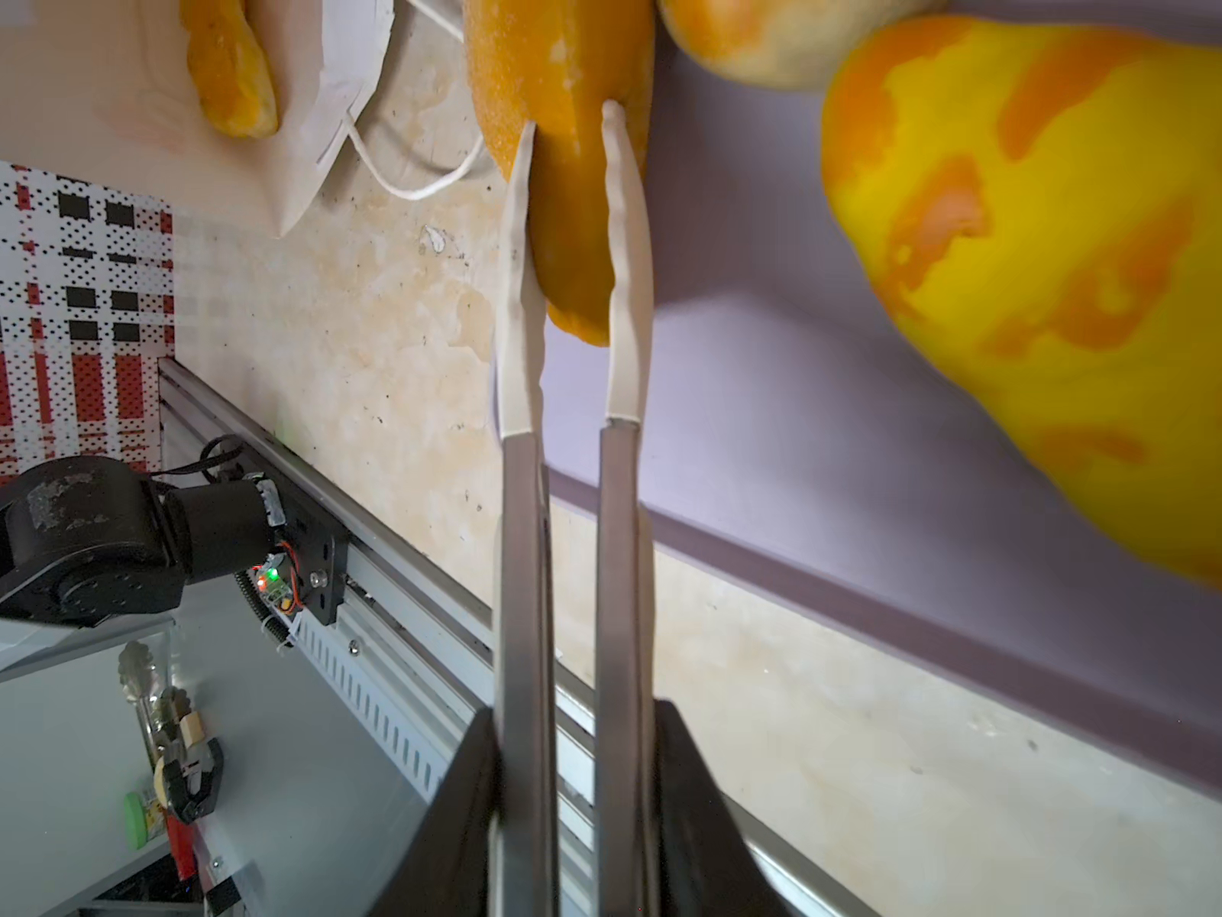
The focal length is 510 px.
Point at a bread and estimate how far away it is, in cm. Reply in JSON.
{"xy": [232, 71], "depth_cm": 28.0}
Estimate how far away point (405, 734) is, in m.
0.313
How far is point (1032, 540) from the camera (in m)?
0.122
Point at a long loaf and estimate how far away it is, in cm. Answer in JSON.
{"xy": [572, 199], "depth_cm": 11.9}
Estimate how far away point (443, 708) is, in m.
0.285
